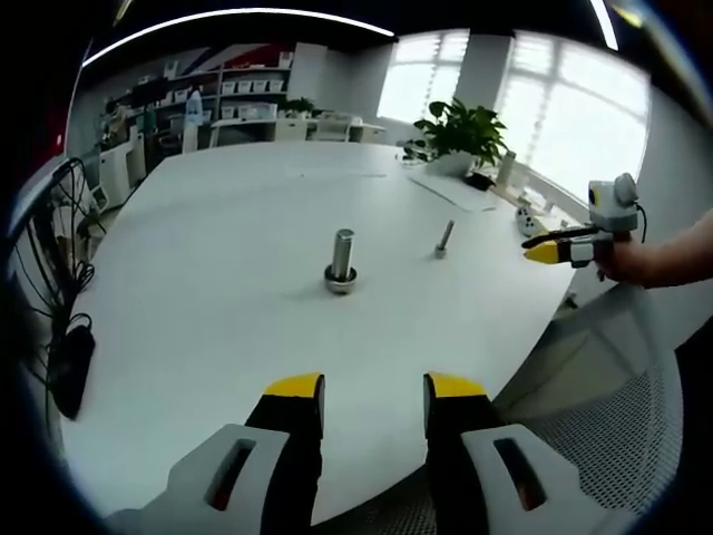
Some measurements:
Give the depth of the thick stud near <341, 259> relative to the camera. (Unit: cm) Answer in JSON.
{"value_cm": 23.4}
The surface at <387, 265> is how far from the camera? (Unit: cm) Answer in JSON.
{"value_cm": 31.4}
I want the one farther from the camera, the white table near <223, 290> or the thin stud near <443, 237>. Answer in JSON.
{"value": "thin stud"}
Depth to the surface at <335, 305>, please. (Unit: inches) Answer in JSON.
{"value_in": 9.5}
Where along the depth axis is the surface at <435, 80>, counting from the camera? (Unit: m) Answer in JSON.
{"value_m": 2.460}
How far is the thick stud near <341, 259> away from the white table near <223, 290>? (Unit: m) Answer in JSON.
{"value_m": 0.137}
